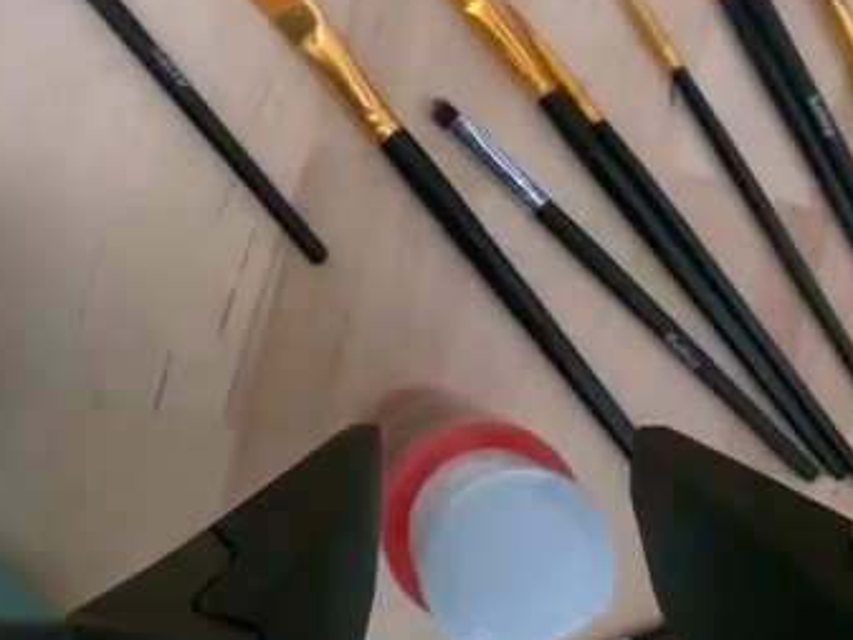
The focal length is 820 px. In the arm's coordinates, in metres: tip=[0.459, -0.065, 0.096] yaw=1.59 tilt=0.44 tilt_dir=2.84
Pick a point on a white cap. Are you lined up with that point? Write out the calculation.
White cap: pixel (507, 524)
Spot straight below the gripper: (512, 468)
Gap right in the picture ~ 0.000 m
Gap up in the picture ~ -0.008 m
Picture right, in the arm's axes = (cos(yaw), sin(yaw)) = (cos(1.59), sin(1.59)) = (-0.019, 1.000)
Picture up, in the arm's axes = (-sin(yaw), cos(yaw)) = (-1.000, -0.019)
Move = gap right * picture right + gap up * picture up = 0.000 * (-0.019, 1.000) + (-0.008) * (-1.000, -0.019) = (0.008, 0.000) m
Goal = tip + move = (0.459, -0.065) + (0.008, 0.000) = (0.467, -0.065) m
Distance to move = sqrt(0.008**2 + 0.000**2) = 0.008 m
Lined up (within 0.02 m)? 0.008 < 0.02, so yes
